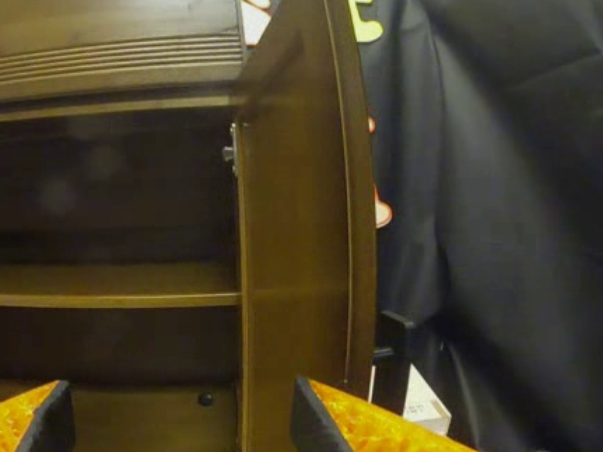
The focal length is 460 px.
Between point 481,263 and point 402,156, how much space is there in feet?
1.26

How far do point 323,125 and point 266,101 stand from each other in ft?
0.37

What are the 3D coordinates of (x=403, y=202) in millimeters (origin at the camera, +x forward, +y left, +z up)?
(1166, -272, 67)

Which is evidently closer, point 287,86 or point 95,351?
point 287,86

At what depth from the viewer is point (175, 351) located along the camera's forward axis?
0.82m

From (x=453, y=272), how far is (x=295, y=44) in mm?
985

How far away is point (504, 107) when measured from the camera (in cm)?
89.4

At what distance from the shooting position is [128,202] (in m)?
0.77

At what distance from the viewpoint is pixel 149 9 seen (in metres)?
0.41

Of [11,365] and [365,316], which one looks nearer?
[365,316]

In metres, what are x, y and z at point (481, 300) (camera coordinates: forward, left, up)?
(0.976, -0.427, -0.193)

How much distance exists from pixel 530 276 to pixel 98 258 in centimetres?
85.5

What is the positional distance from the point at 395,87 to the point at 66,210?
905 millimetres

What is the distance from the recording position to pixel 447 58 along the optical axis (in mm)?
1084

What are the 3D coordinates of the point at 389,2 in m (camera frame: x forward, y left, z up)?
(1.216, -0.316, 0.757)

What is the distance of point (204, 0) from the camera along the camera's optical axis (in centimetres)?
42.3

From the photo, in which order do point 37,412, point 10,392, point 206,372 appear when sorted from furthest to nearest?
point 206,372 > point 10,392 > point 37,412

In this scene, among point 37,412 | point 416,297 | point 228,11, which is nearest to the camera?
point 37,412

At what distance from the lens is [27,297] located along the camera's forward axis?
1.279 ft

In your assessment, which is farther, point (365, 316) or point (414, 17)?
point (414, 17)

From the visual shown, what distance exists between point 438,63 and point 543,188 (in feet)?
1.71

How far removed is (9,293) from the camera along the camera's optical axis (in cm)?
39.6

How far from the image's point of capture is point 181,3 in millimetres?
417
